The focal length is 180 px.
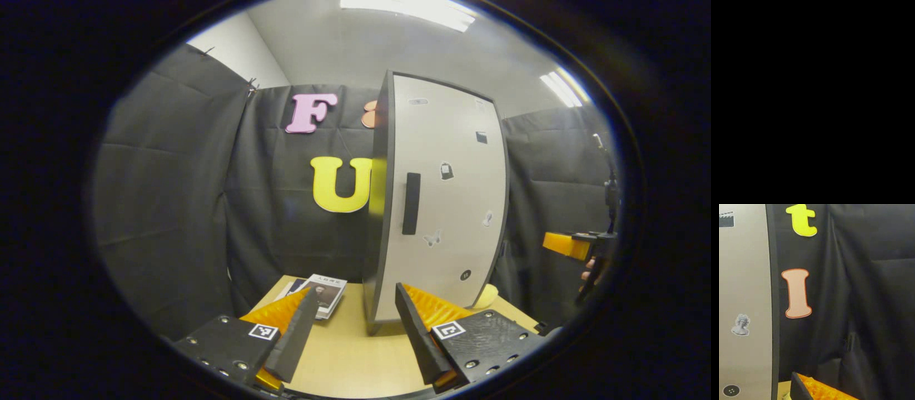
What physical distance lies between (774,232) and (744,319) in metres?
0.224

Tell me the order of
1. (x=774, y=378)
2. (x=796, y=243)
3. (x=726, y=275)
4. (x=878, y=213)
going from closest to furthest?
(x=726, y=275), (x=774, y=378), (x=878, y=213), (x=796, y=243)

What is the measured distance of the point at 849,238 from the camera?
3.653ft

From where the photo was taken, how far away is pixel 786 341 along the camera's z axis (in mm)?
1153

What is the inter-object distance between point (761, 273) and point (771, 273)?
0.075 feet

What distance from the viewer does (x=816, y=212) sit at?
3.860ft

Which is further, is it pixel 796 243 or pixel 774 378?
pixel 796 243

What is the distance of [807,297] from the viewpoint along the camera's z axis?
1.159m

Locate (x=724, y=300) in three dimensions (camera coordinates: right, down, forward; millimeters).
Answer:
(-184, -5, 319)

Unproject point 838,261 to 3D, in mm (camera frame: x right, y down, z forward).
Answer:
(159, -305, 1187)

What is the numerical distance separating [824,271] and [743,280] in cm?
89.6

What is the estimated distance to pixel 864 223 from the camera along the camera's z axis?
39.30 inches

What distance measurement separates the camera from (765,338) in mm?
367

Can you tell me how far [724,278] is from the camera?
0.315 meters

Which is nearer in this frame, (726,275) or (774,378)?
(726,275)

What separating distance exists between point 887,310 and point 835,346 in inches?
17.88

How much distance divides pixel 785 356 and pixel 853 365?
467 millimetres

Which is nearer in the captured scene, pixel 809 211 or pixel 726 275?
pixel 726 275

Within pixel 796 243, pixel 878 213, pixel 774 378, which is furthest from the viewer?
pixel 796 243

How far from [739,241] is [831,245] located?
95.5 centimetres

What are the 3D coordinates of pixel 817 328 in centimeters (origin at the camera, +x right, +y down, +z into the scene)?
(0.7, 19.8, 117.1)

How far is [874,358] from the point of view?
0.977 meters

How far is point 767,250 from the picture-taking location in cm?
35.2
